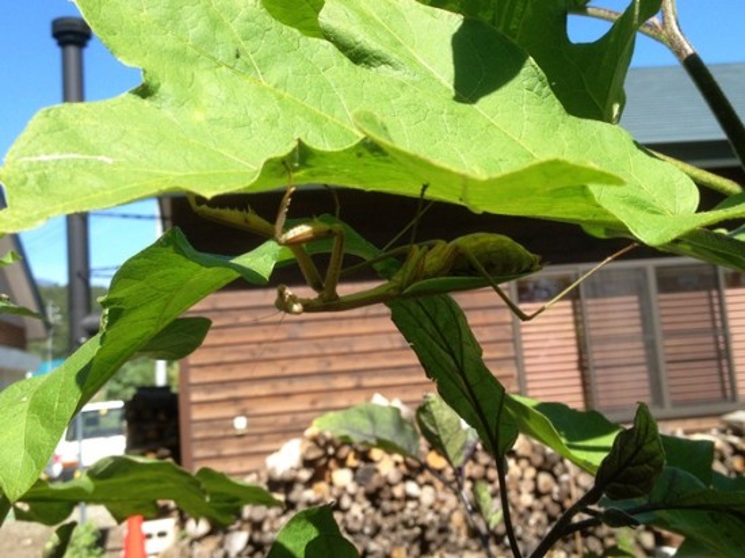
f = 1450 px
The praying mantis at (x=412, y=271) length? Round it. around 13cm
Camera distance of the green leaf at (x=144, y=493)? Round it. around 67cm
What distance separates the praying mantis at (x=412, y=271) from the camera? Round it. around 44cm
